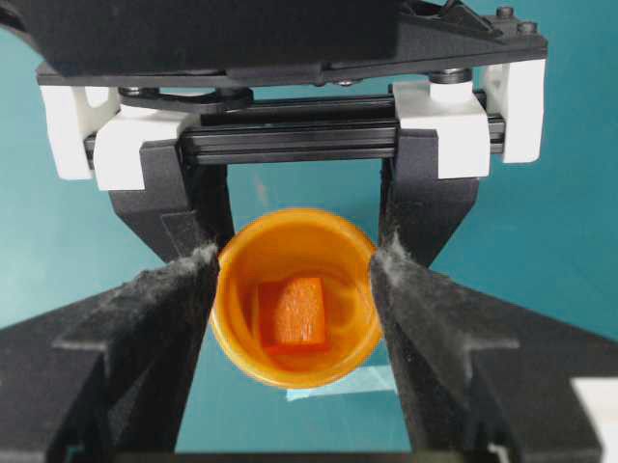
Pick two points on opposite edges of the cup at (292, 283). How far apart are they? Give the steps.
Actual size ~ 4.6 cm
Edges: (285, 209), (302, 388)
Apparent size = sqrt((302 - 285)**2 + (388 - 209)**2) = 180 px
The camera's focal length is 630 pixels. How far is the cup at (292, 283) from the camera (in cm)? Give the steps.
Depth = focal length * actual size / apparent size = 630 * 4.6 / 180 = 16.1 cm
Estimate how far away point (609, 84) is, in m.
0.306
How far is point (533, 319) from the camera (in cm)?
10.3
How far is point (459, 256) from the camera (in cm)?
28.6
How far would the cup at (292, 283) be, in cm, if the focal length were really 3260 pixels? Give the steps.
Depth = focal length * actual size / apparent size = 3260 * 4.6 / 180 = 83.3 cm
